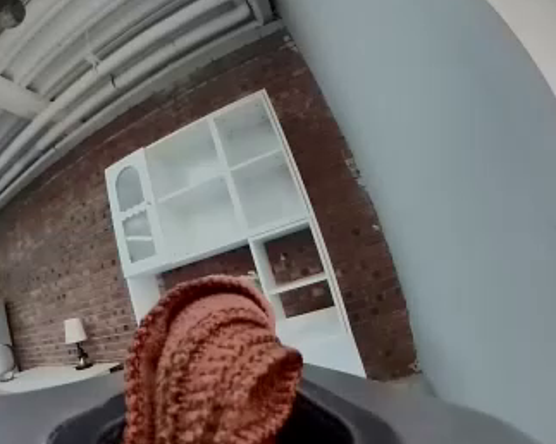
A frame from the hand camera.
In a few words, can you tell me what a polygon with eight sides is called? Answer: An octagon
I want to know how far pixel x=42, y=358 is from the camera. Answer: 166 cm
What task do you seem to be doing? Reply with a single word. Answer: Grasping
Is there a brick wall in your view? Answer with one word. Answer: Yes
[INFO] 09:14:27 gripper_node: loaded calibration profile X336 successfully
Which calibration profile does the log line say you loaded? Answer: Profile X336
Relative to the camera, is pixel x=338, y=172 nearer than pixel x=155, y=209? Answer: no
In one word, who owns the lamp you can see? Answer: Unknown
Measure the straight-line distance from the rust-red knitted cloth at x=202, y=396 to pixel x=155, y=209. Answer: 132 cm
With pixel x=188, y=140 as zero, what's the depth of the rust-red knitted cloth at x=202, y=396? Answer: -130 cm
